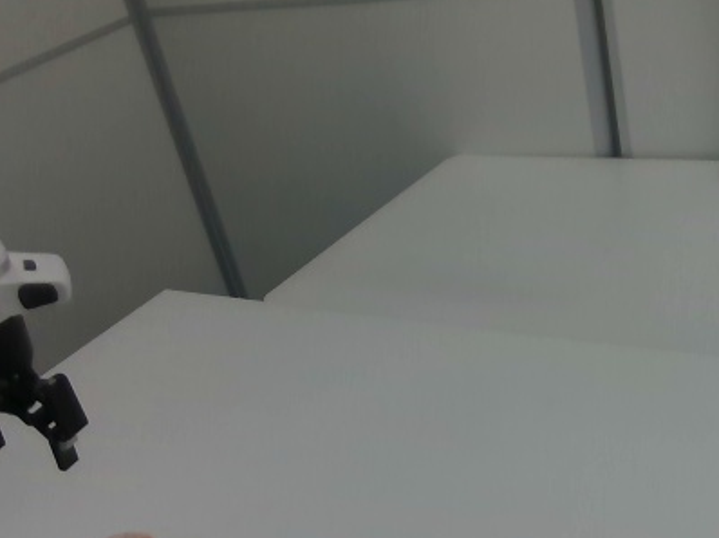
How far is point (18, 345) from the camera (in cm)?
101.9
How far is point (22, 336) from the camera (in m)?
1.023
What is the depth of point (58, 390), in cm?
103.2
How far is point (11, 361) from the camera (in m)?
1.015
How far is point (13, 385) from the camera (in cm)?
103.3
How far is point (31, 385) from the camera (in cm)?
103.4
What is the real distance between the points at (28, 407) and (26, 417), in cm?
1.3
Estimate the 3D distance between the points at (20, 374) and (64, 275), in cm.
10.4
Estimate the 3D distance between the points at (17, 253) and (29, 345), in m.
0.087
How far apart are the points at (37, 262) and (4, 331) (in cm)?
7.0
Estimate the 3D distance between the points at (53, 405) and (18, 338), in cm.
6.9
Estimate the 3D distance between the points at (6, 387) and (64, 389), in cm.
5.5
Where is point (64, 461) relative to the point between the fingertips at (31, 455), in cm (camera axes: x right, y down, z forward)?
4.4, 0.4, -2.6
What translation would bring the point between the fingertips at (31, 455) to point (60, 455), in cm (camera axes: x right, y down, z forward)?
4.2, -0.2, -3.2
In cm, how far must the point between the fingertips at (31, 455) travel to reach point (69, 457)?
5.8
